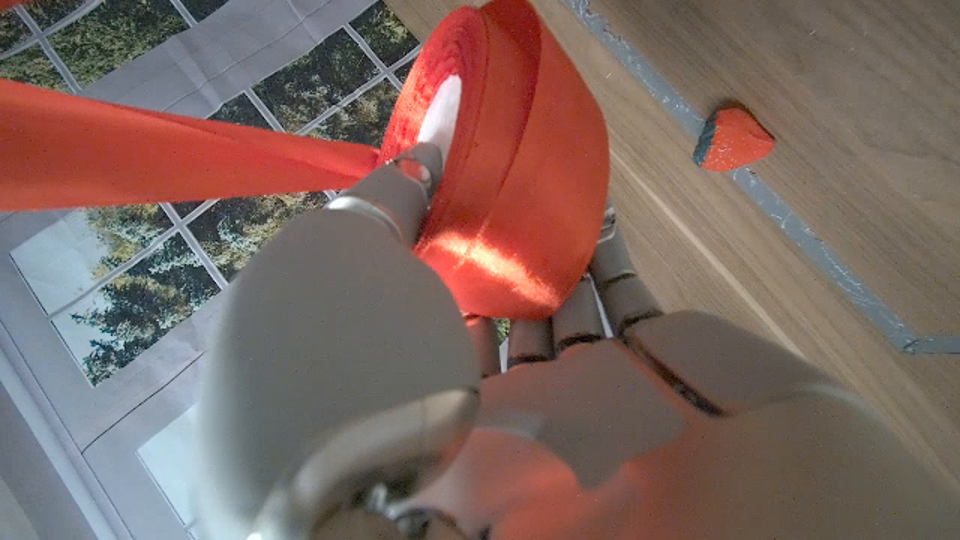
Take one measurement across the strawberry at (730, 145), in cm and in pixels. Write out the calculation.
True span ≈ 4.4 cm
Edges: (707, 120), (747, 164)
Span in the image = √((747 - 707)² + (164 - 120)²) = 59 px
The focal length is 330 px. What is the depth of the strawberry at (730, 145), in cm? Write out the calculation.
Depth = focal length × true span / span in the image = 330 × 4.4 / 59 = 24.6 cm
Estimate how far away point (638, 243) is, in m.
0.473
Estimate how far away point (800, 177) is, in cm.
26.1
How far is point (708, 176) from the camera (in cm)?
32.2
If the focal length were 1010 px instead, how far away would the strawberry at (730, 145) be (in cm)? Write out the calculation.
Depth = focal length × true span / span in the image = 1010 × 4.4 / 59 = 75.3 cm
